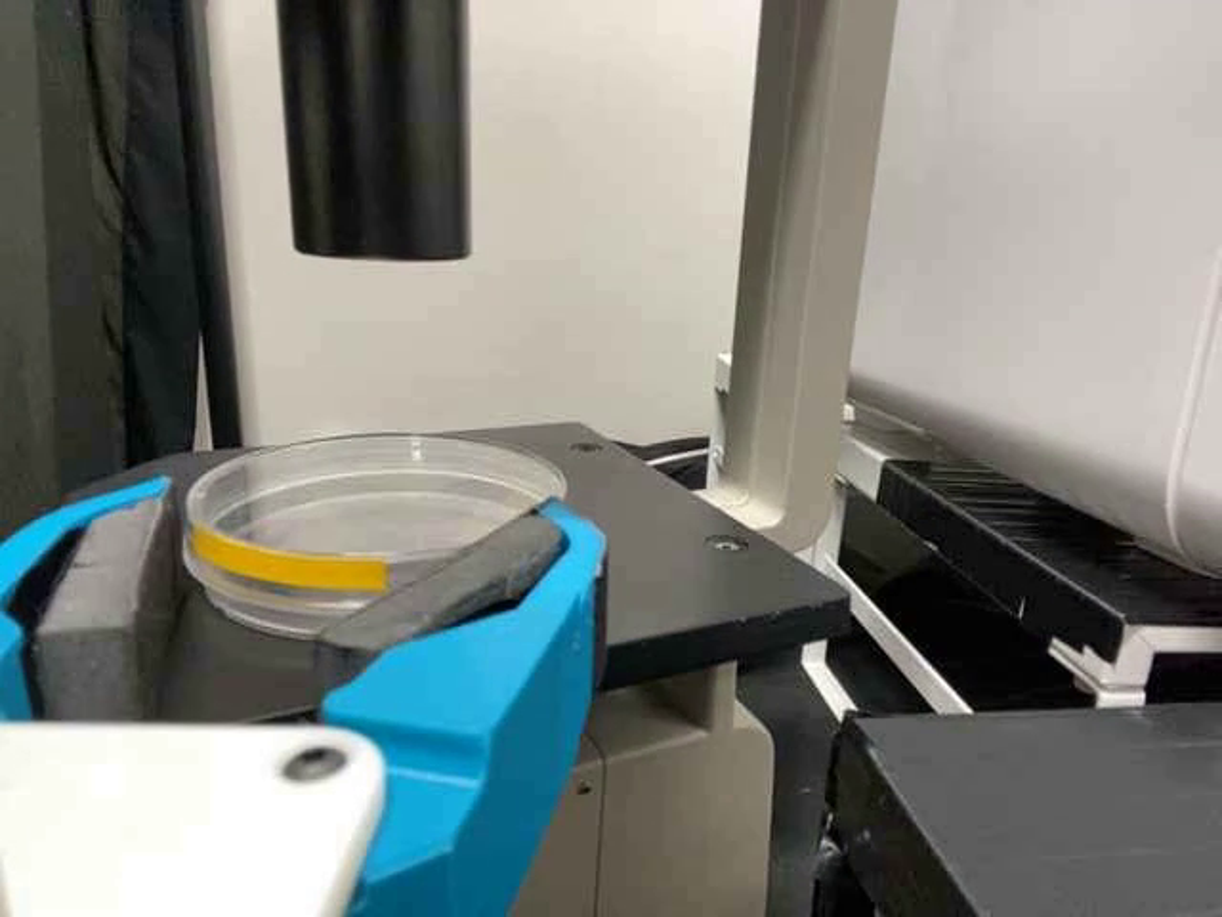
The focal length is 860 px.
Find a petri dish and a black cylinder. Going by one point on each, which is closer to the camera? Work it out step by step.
Petri dish: pixel (308, 554), depth ≈ 17.2 cm
Black cylinder: pixel (371, 67), depth ≈ 19.2 cm
Depths: 17.2 < 19.2
Answer: petri dish
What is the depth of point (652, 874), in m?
0.258
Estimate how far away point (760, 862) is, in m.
0.278
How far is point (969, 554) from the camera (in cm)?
34.7
